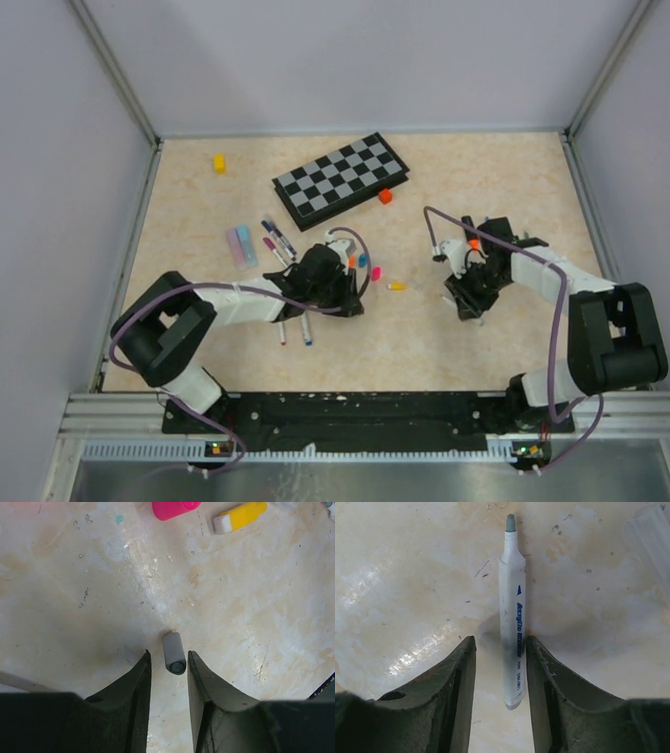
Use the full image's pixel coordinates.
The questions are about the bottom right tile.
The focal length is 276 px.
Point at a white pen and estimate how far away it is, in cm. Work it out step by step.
Location: (511, 610)
Edges: (499, 612), (524, 612)
Size in pixels = 524 - 499 = 25 px
Real size ≈ 1.2 cm
Depth = focal length * real size / size in pixels = 276 * 1.2 / 25 = 13.2 cm
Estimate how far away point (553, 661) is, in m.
0.104
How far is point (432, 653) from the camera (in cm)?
16.9
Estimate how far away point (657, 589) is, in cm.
12.4
